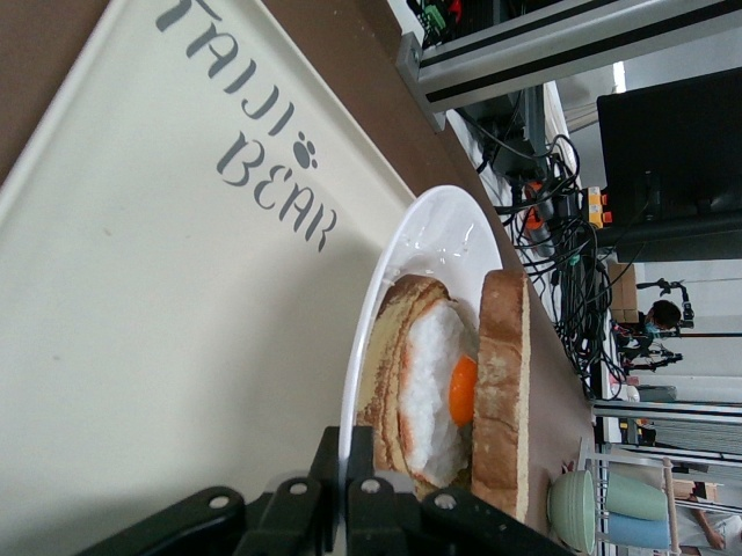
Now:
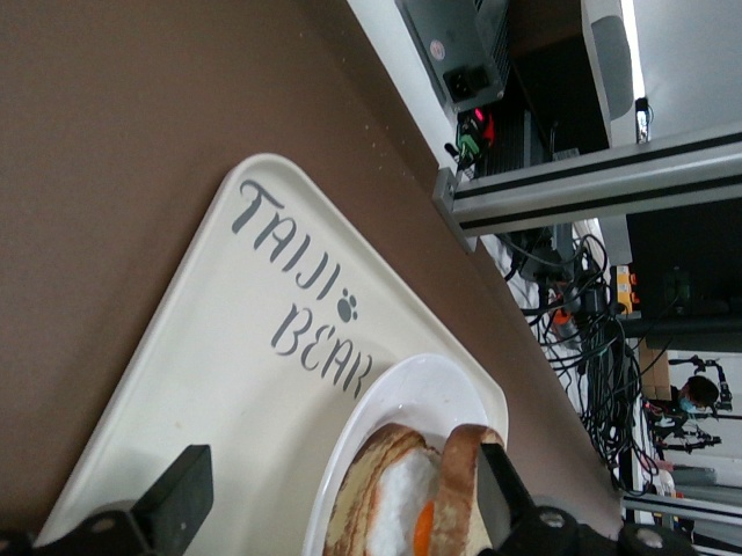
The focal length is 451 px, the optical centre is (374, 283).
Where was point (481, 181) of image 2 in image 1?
[447, 46]
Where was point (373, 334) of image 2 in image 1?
[337, 188]
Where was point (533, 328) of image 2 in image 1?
[507, 228]
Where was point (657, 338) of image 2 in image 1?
[628, 246]
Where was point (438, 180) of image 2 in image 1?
[402, 45]
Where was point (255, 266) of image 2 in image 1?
[190, 77]
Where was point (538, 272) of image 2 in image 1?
[510, 171]
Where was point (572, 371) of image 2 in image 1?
[545, 277]
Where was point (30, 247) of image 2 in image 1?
out of view
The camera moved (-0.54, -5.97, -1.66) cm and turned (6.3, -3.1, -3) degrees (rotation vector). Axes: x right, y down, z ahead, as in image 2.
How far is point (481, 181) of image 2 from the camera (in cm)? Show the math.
Match in image 1: (447, 46)
Lens distortion: small
Corrected for the turn = (447, 46) rotated by (-6.3, 3.1, 3) degrees = (479, 108)
Shift in y = 108 - 181 = -73 px
Pixels from centre = 108 - 283 = -175 px
Depth = (focal length * move down - pixels from centre * move ahead) / shift = (451 * (-5.97) - (-175) * (-1.66)) / (-73) = (-2692.47 - 290.5) / (-73) = -2982.97 / (-73) = 40.9 cm
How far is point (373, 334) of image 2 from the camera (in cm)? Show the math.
Match in image 1: (337, 188)
Lens distortion: small
Corrected for the turn = (337, 188) rotated by (-6.3, 3.1, 3) degrees = (366, 238)
Shift in y = 238 - 334 = -96 px
Pixels from centre = 238 - 283 = -45 px
Depth = (focal length * move down - pixels from centre * move ahead) / shift = (451 * (-5.97) - (-45) * (-1.66)) / (-96) = (-2692.47 - 74.7) / (-96) = -2767.17 / (-96) = 28.8 cm
